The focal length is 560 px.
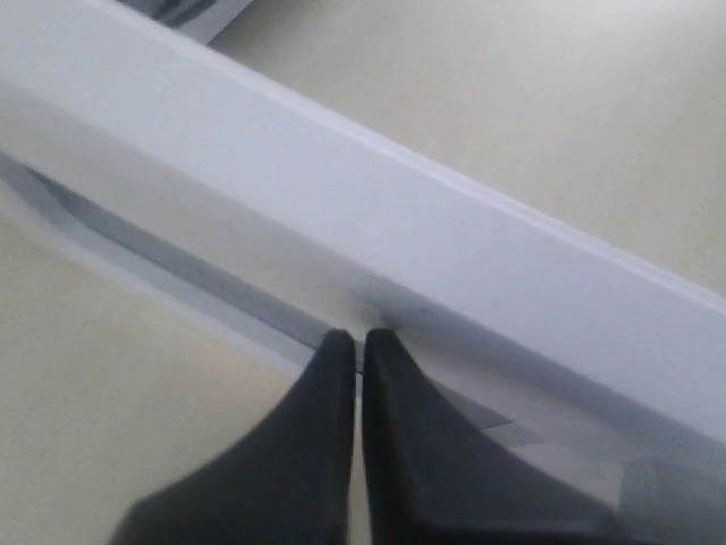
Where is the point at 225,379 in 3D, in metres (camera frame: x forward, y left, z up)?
(0.340, 0.082, -0.080)

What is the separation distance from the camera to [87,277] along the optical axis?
14.23 inches

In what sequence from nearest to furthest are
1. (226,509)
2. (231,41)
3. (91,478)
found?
(226,509) → (91,478) → (231,41)

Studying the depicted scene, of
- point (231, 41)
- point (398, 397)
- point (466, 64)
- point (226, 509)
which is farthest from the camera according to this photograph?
point (466, 64)

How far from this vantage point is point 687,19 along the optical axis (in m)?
0.466

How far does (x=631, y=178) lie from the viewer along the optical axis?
1.341ft

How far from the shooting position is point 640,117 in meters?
0.429

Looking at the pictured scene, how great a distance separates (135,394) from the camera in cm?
33.5

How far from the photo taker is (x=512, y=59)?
444 mm

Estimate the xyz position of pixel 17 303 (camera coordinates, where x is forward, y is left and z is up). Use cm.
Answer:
(35.5, 21.6, -3.5)

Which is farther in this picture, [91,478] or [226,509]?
[91,478]

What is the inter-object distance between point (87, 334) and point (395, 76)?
283 millimetres

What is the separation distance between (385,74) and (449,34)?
6.6 centimetres

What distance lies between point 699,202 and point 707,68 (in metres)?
0.123

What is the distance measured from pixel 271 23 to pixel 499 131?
18.9 centimetres

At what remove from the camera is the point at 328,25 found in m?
0.447

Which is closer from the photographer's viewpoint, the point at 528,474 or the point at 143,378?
the point at 528,474

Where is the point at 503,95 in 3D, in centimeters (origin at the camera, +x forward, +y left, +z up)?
(43.1, -10.9, 11.6)

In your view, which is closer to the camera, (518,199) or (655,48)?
(518,199)

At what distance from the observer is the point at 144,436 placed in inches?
12.85

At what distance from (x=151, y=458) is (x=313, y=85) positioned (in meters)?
0.278

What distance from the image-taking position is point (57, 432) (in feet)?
1.071

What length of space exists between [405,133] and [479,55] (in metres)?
0.095
